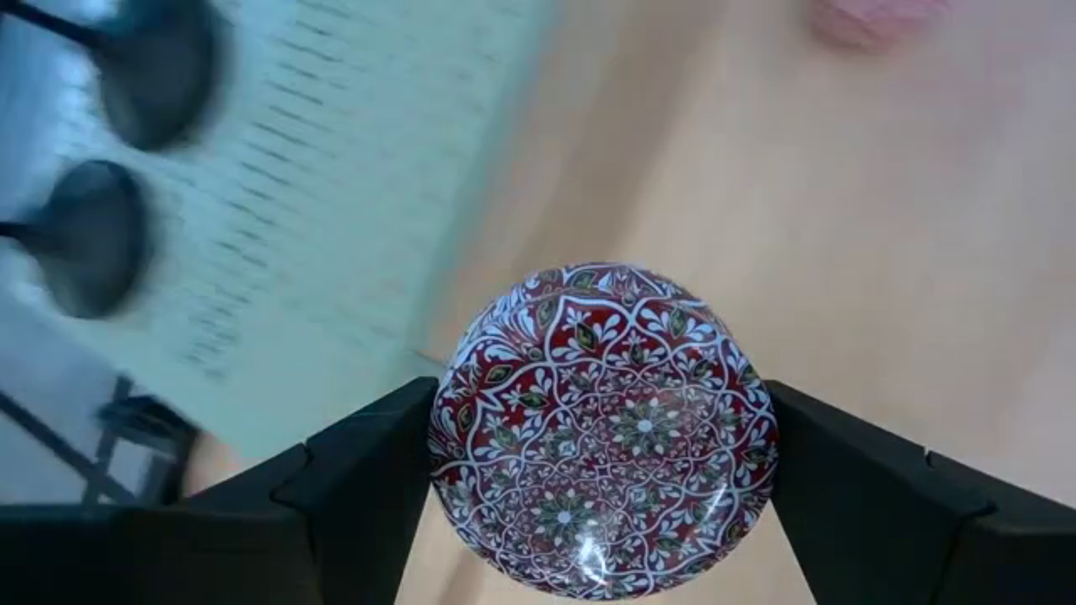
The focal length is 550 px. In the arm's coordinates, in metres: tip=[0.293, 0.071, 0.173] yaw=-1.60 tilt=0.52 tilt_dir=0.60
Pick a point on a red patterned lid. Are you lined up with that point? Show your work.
Red patterned lid: pixel (602, 429)
Where the gripper would land: (593, 403)
Error right in the picture: about 0.006 m
Error up in the picture: about -0.003 m
Picture right, in the arm's axes = (cos(yaw), sin(yaw)) = (cos(-1.60), sin(-1.60)) = (-0.029, -1.000)
Picture up, in the arm's axes = (-sin(yaw), cos(yaw)) = (1.000, -0.029)
Move = error right * picture right + error up * picture up = 0.006 * (-0.029, -1.000) + (-0.003) * (1.000, -0.029) = (-0.003, -0.006) m
New position = tip + move = (0.293, 0.071) + (-0.003, -0.006) = (0.290, 0.065) m
Length of the move = sqrt((-0.003)^2 + (-0.006)^2) = 0.007 m
Lined up (within 0.02 m)? 0.007 < 0.02, so yes
